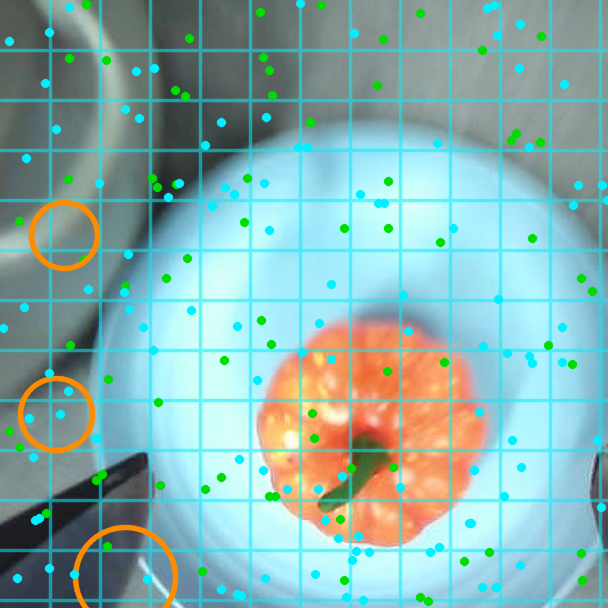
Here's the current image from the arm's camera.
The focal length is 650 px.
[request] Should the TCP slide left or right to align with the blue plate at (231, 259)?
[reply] left
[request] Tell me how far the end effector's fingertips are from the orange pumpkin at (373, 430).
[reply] 2.9 inches
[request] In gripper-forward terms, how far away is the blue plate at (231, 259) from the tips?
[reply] 5.7 inches
